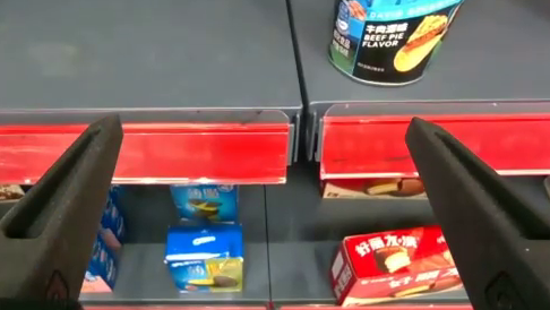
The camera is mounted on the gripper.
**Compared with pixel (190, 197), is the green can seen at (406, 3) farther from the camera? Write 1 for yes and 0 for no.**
0

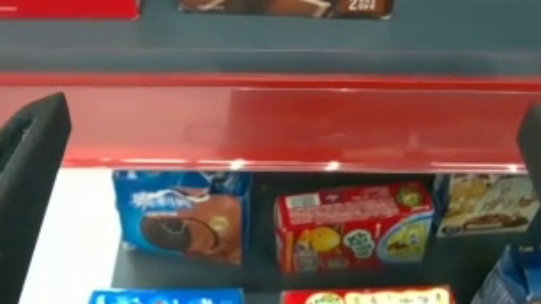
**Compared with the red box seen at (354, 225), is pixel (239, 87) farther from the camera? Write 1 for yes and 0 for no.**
0

